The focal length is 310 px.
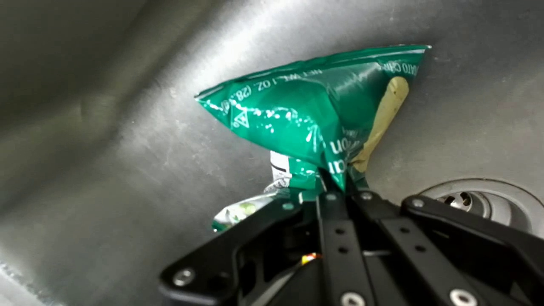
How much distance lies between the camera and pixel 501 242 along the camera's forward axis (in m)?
0.097

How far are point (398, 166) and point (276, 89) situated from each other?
0.133 metres

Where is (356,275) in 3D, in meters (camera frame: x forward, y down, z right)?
(0.076, 0.030, 0.020)

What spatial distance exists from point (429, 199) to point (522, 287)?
40 mm

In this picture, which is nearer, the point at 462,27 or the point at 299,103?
the point at 299,103

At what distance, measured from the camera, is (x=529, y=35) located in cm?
17.3

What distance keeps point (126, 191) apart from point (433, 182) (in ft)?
0.758

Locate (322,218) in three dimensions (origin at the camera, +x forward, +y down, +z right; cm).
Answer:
(10.7, 2.2, 1.7)

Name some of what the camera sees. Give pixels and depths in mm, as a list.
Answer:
- green foil snack packet (288, 114): 131 mm
- basin (178, 170): 253 mm

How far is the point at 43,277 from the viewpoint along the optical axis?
0.592ft

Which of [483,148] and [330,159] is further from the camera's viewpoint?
[483,148]

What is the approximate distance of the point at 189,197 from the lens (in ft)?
0.841

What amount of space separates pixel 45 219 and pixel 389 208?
20.2cm

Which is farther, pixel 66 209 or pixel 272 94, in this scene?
pixel 66 209

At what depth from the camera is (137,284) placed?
0.217m

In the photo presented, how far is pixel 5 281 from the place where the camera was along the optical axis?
6.75 inches

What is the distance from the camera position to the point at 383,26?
0.612ft

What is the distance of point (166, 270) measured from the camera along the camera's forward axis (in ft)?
0.294
